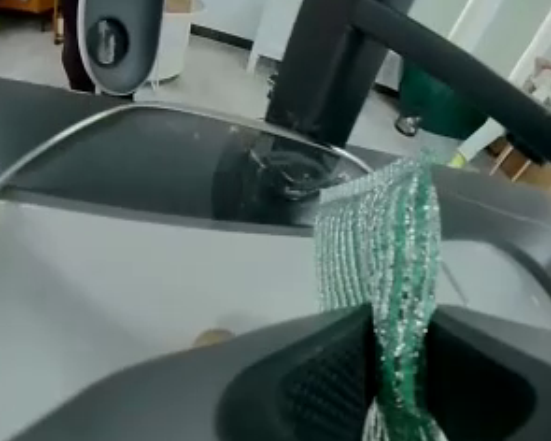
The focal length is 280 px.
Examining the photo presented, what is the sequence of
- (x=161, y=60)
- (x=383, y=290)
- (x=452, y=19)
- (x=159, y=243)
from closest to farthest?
(x=383, y=290)
(x=159, y=243)
(x=161, y=60)
(x=452, y=19)

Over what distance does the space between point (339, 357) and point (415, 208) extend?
0.170 feet

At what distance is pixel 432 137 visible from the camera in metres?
2.017

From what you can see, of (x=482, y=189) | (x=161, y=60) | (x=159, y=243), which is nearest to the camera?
(x=159, y=243)

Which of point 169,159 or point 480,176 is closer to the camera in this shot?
point 169,159

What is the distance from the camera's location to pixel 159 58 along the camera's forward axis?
1439 mm

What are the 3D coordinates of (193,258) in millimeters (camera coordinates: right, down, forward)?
(-47, 22, 172)

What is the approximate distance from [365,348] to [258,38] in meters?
2.160

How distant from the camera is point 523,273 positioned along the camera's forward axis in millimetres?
192

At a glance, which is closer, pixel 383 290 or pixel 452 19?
pixel 383 290

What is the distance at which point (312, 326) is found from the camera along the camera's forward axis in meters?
0.087

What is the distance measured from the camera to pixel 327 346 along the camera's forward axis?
3.00 inches

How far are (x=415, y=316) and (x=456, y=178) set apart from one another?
22.9 cm

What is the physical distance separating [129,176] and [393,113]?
7.909 ft

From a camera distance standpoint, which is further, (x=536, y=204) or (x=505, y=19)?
(x=505, y=19)

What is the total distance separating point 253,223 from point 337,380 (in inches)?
3.90

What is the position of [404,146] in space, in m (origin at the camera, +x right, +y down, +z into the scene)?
(0.916, -0.533, 1.843)

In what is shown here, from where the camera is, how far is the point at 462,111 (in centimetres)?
181.1

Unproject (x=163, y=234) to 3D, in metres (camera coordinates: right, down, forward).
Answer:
(-0.062, 0.009, 0.165)

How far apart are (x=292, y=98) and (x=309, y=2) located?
0.052 m

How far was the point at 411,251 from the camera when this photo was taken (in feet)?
0.275

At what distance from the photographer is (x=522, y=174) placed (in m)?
1.766

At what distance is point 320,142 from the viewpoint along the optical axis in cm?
15.6
